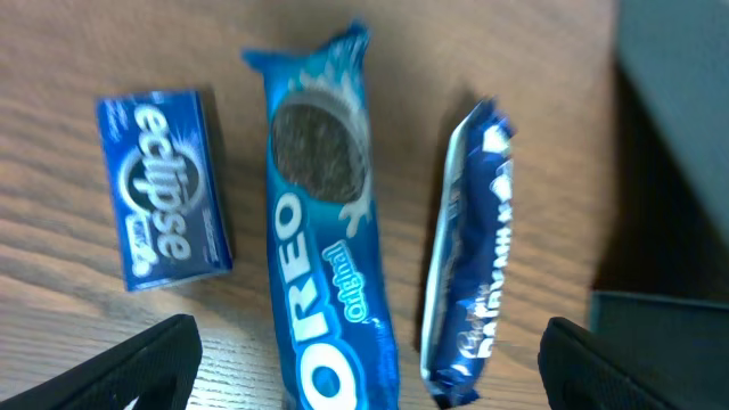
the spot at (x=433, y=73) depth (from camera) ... 8.2 inches
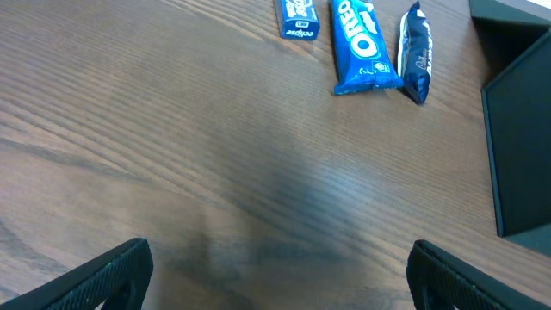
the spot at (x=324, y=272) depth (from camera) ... 7.2 inches
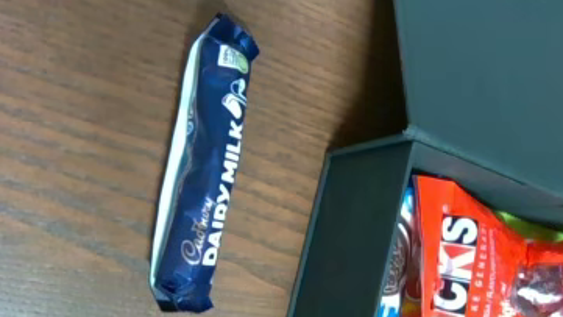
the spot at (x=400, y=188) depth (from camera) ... 9.1 inches
